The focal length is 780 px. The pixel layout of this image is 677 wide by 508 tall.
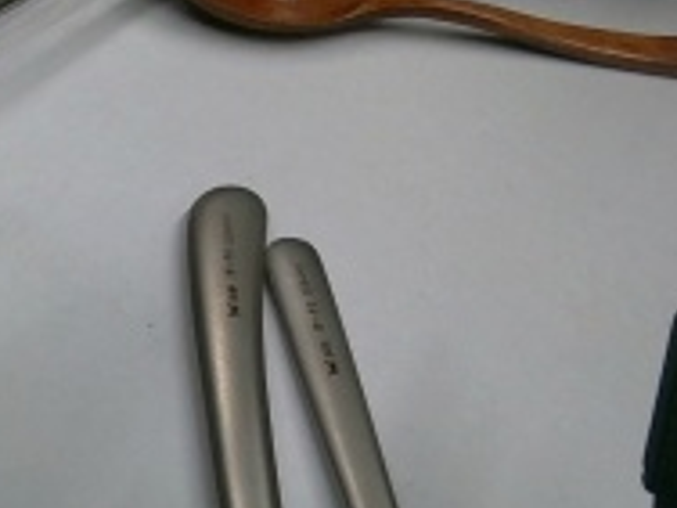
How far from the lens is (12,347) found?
0.146 meters

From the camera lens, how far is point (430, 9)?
0.247 metres

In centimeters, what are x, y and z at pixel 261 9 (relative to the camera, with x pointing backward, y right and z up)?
(-22.4, -2.3, 6.9)

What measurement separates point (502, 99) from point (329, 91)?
0.172 feet

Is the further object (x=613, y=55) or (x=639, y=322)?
(x=613, y=55)

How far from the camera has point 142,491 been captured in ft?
0.440

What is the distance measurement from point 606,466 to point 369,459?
0.050m

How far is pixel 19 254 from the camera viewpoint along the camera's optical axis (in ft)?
0.529

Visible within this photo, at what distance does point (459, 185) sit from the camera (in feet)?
0.691

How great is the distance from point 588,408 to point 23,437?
11.5 cm

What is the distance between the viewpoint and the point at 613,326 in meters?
0.191

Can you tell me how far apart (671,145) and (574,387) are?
0.331 ft

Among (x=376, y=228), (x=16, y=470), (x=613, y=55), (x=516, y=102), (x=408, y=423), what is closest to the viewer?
(x=16, y=470)

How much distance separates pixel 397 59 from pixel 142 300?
0.395 feet

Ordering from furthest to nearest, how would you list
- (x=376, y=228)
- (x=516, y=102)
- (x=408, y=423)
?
(x=516, y=102)
(x=376, y=228)
(x=408, y=423)

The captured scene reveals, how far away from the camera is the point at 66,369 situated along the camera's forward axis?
0.146 metres

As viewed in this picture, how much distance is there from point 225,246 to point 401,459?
0.057 metres

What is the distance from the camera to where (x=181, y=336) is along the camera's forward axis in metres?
0.158

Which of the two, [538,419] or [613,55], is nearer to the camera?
[538,419]

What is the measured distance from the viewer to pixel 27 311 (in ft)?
0.500

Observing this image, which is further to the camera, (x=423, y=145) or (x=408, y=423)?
(x=423, y=145)

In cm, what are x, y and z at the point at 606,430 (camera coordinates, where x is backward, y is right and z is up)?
(-17.0, 5.3, -3.6)

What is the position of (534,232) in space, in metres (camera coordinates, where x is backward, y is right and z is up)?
(-0.205, 0.047, 0.005)
